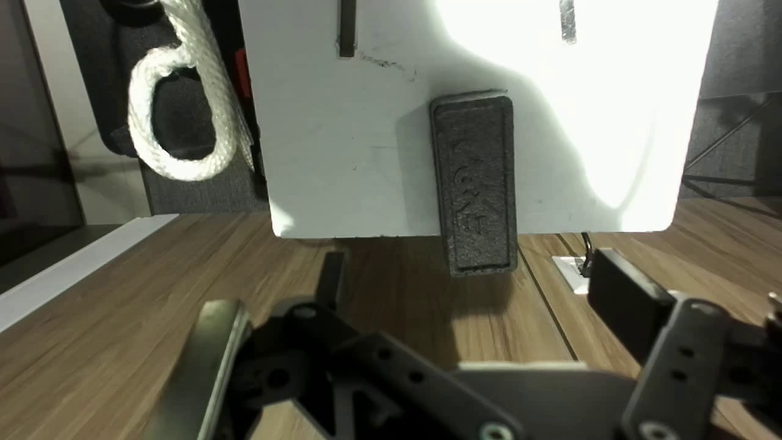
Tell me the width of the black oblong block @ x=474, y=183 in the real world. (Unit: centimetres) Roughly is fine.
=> Something like 5 cm.
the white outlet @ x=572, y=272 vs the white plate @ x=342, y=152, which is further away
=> The white outlet is further away.
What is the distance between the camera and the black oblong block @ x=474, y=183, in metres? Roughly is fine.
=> Roughly 0.30 m from the viewpoint.
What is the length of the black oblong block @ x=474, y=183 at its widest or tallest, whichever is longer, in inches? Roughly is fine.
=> Approximately 5 in.
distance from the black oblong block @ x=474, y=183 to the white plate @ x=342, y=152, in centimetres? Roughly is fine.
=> Roughly 10 cm in a straight line.
